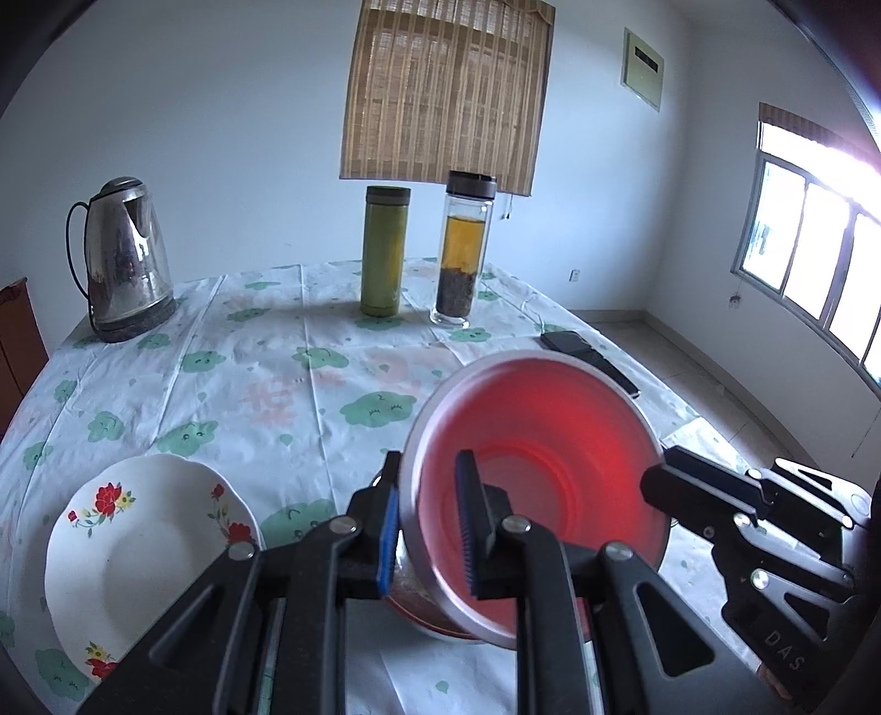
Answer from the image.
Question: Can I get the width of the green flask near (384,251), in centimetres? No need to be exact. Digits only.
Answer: 6

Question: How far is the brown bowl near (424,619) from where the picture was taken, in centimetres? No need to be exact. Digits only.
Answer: 13

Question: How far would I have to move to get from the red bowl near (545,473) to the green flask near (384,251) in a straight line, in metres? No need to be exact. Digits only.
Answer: 0.37

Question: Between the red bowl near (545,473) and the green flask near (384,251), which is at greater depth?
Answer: green flask

